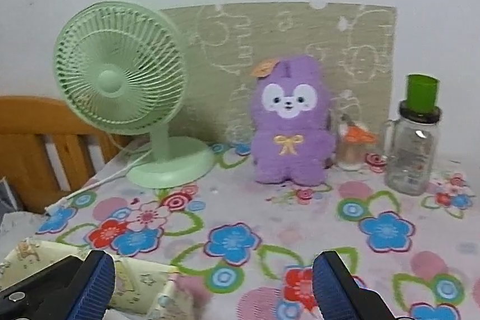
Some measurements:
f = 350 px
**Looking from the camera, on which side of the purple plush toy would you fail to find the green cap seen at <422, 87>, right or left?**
left

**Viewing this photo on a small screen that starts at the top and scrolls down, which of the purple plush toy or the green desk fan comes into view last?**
the purple plush toy

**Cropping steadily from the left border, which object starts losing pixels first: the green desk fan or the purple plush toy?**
the green desk fan

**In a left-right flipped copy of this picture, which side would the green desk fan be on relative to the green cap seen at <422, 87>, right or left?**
right

